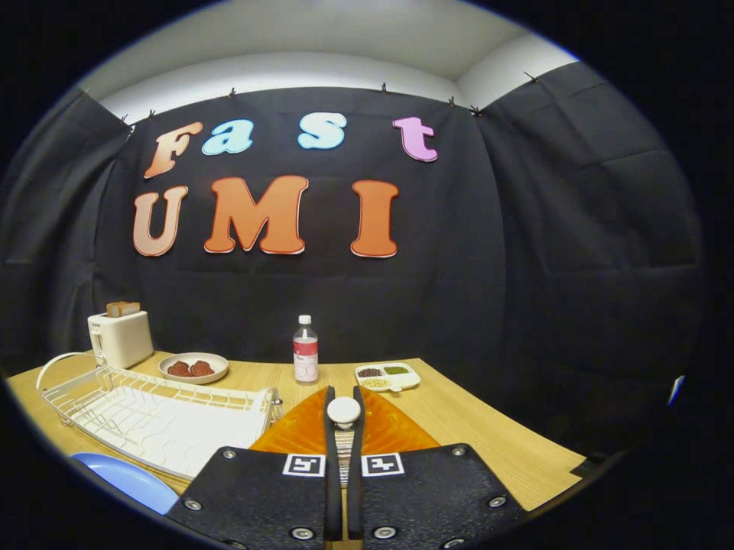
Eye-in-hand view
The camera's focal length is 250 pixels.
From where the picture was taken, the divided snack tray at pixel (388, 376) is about 569 mm away.
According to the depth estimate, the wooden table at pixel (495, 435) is 280 mm from the camera.
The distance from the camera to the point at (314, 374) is 540 mm.
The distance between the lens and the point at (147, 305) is 657 mm.
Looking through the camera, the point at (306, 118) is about 778 mm away.
